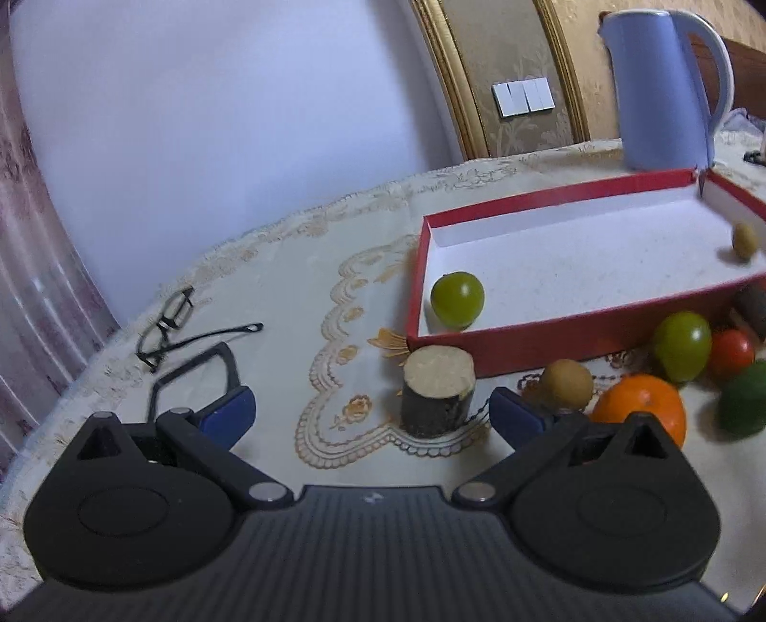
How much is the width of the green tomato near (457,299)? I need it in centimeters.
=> 4 cm, roughly.
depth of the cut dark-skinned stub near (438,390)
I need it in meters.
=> Looks like 0.15 m.
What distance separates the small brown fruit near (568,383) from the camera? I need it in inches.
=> About 5 in from the camera.
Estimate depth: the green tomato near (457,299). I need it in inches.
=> Roughly 8 in from the viewpoint.
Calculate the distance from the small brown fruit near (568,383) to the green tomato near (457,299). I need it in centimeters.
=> approx 9 cm
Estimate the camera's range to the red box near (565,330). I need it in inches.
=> I'd say 6 in.
